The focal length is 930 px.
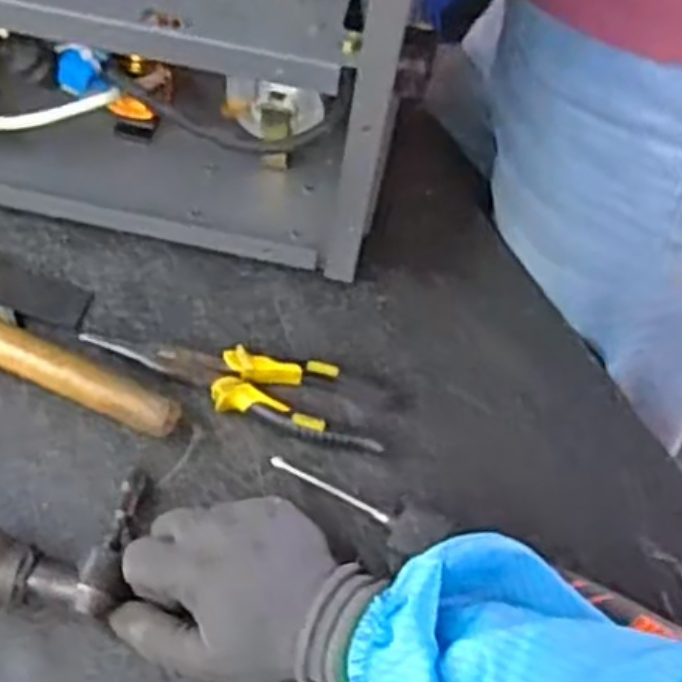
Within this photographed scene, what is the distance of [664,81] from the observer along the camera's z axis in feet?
1.635

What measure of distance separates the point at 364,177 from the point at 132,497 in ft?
0.760

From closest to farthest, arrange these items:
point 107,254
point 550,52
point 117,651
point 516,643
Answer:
point 516,643
point 117,651
point 550,52
point 107,254

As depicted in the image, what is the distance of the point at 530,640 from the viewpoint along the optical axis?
40.6 cm

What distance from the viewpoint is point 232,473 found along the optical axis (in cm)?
56.2

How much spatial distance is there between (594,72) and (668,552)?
27.7 centimetres

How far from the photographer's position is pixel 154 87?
2.123 feet

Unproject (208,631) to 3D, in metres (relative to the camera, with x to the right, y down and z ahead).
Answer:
(-0.068, 0.149, 0.464)

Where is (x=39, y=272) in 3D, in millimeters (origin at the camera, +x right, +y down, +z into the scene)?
(-207, -46, 631)

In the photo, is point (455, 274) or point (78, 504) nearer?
point (78, 504)

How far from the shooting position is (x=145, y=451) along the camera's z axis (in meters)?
0.562

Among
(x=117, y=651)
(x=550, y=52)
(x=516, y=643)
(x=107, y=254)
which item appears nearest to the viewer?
(x=516, y=643)

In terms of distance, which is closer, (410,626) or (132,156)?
(410,626)

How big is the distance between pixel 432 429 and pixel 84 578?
23.4 cm

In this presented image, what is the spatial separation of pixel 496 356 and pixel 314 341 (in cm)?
12.2

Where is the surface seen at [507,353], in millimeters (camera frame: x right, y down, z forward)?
(110, 10, 637)

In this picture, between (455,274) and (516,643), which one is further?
(455,274)

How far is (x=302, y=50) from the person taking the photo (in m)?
0.510

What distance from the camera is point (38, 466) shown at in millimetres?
550

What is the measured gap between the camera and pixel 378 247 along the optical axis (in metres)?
0.670

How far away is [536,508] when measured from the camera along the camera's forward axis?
0.569 m

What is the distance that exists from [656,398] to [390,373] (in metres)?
0.191

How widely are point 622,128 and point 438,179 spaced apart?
22.2 cm
